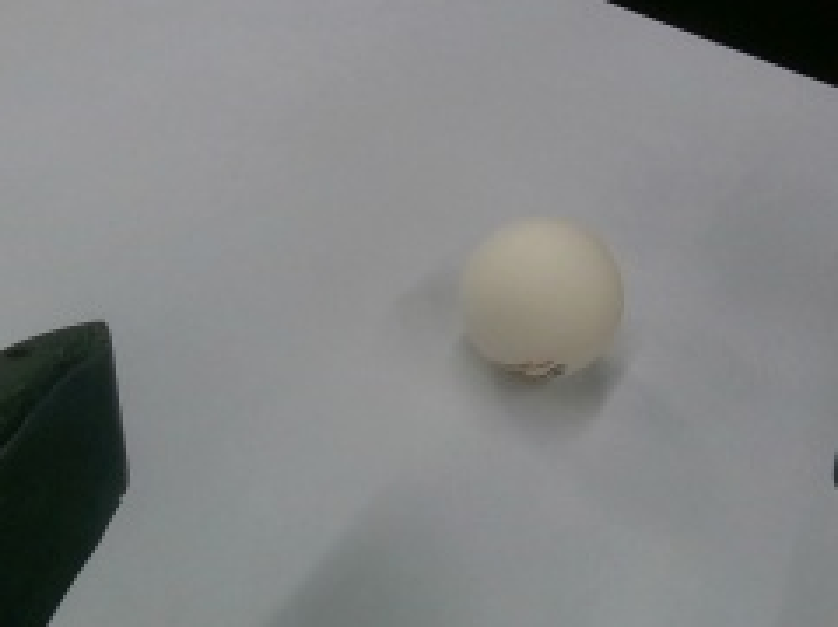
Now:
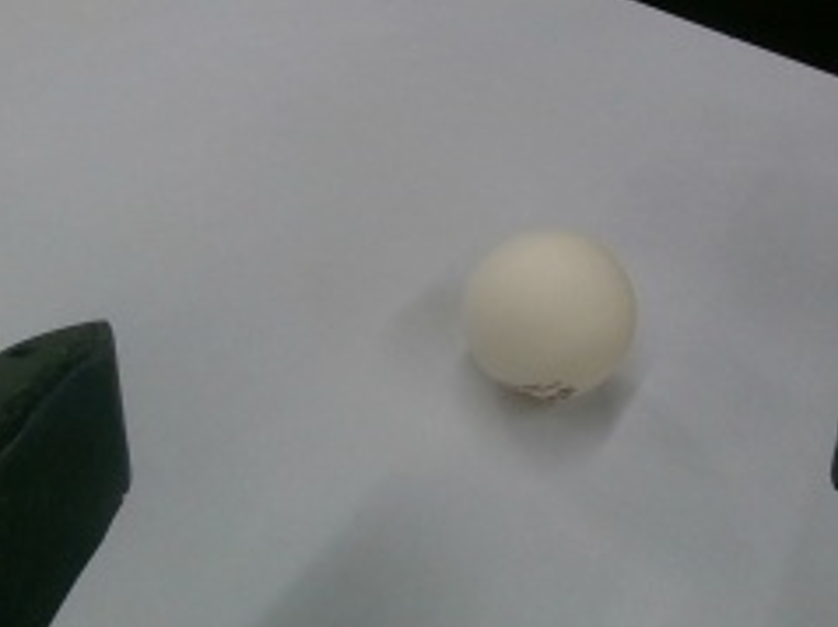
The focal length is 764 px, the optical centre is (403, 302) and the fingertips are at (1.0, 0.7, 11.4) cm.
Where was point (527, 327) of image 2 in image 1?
[520, 308]
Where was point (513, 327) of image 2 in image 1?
[507, 309]
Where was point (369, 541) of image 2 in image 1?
[370, 532]
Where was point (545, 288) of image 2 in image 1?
[537, 274]
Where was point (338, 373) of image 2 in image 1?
[339, 357]
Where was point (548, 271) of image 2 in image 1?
[541, 257]
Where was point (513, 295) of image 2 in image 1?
[507, 280]
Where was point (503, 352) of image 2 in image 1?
[497, 333]
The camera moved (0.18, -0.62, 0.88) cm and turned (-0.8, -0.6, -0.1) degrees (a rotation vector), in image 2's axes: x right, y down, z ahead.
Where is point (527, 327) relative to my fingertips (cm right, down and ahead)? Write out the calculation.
Same point in image 1: (520, 308)
Lens distortion: small
Without the rotation = (520, 308) rotated by (0.8, 0.6, 0.1) degrees = (528, 298)
Parallax in y = 298 - 327 = -29 px
Pixels from centre = 298 - 302 = -4 px
Depth = (focal length * move down - pixels from centre * move ahead) / parallax = (764 * (-0.62) - (-4) * 0.88) / (-29) = (-473.68 - (-3.52)) / (-29) = -470.16 / (-29) = 16.2 cm
Right of the camera = (x - centre x) * depth / focal length = (527 - 403) * 16.2 / 764 = 2.6 cm
Down from the camera = (y - centre y) * depth / focal length = (327 - 302) * 16.2 / 764 = 0.5 cm
From the fingertips = (right, down, depth) - fingertips = (2.6, 0.5, 16.2) - (1.0, 0.7, 11.4) = (1.6, -0.2, 4.8) cm
Between the fingers? no
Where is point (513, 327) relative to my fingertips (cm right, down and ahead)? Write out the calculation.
Same point in image 1: (507, 309)
Lens distortion: small
Without the rotation = (507, 309) rotated by (0.8, 0.6, 0.1) degrees = (515, 299)
Parallax in y = 299 - 327 = -28 px
Pixels from centre = 299 - 302 = -3 px
Depth = (focal length * move down - pixels from centre * move ahead) / parallax = (764 * (-0.62) - (-3) * 0.88) / (-28) = (-473.68 - (-2.64)) / (-28) = -471.04 / (-28) = 16.8 cm
Right of the camera = (x - centre x) * depth / focal length = (513 - 403) * 16.8 / 764 = 2.4 cm
Down from the camera = (y - centre y) * depth / focal length = (327 - 302) * 16.8 / 764 = 0.5 cm
From the fingertips = (right, down, depth) - fingertips = (2.4, 0.5, 16.8) - (1.0, 0.7, 11.4) = (1.4, -0.2, 5.4) cm
Between the fingers? no
